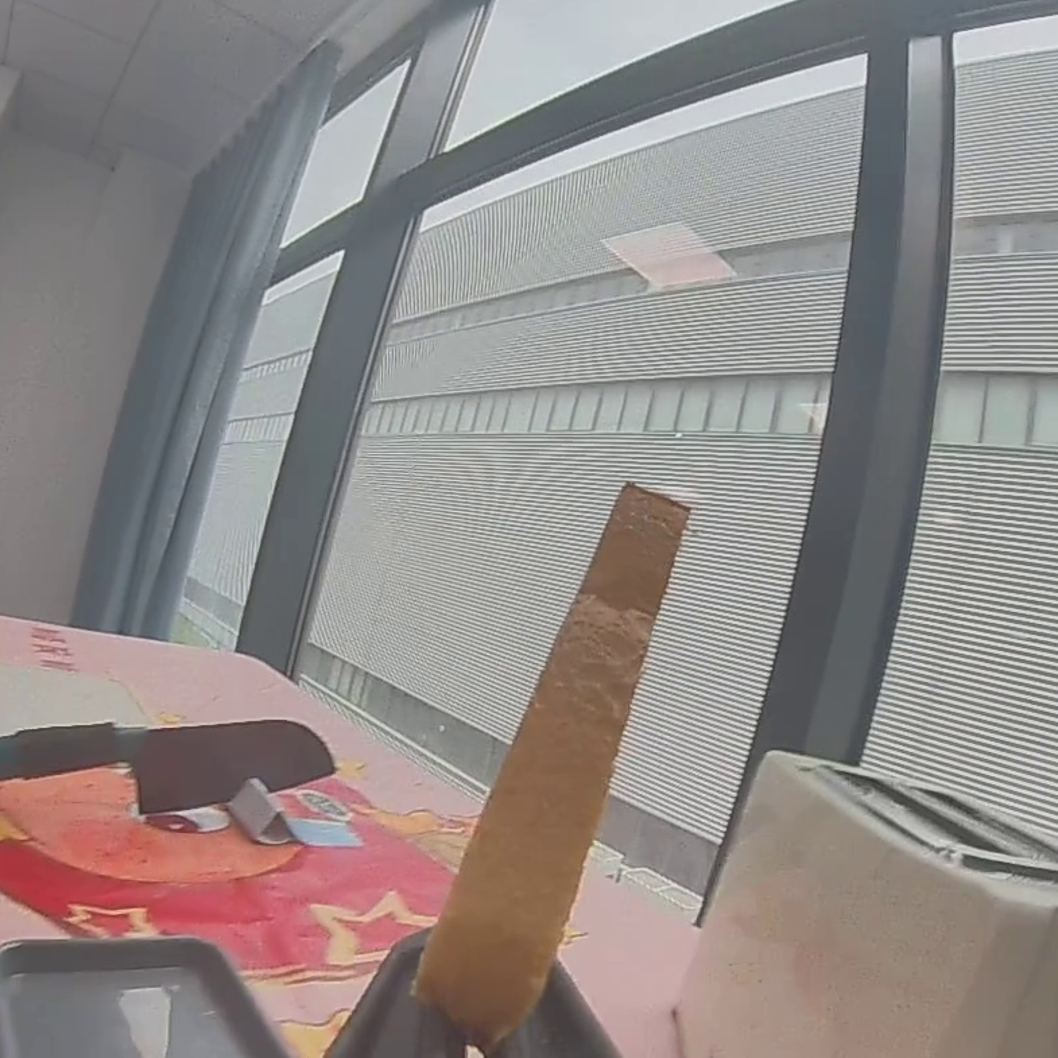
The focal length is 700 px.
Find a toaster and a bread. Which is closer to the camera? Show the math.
Toaster: pixel (923, 1029), depth ≈ 14.9 cm
Bread: pixel (562, 767), depth ≈ 7.5 cm
Depths: 7.5 < 14.9
Closer to the camera: bread
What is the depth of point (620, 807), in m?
0.980
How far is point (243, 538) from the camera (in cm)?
216.6
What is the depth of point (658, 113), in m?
1.231
